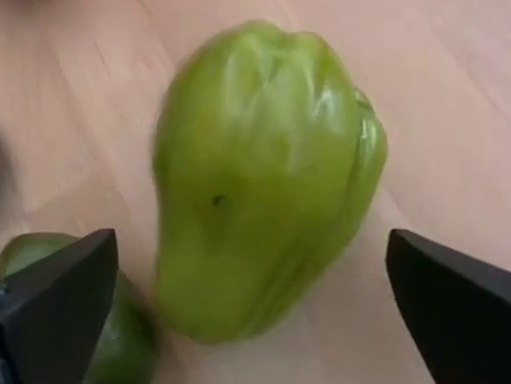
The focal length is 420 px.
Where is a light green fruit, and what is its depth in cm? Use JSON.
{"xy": [265, 181], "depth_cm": 11.7}
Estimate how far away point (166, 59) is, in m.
0.185
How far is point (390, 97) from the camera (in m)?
0.157
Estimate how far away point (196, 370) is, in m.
0.164
